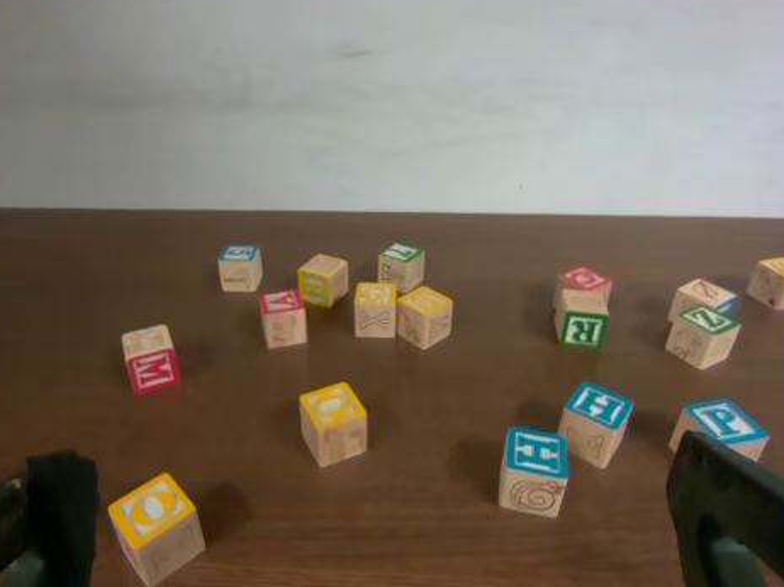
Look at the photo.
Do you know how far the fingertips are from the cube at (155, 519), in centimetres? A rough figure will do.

Approximately 20 centimetres.

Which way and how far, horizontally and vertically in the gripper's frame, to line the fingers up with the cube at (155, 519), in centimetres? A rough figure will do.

Left by 10 centimetres and down by 14 centimetres.

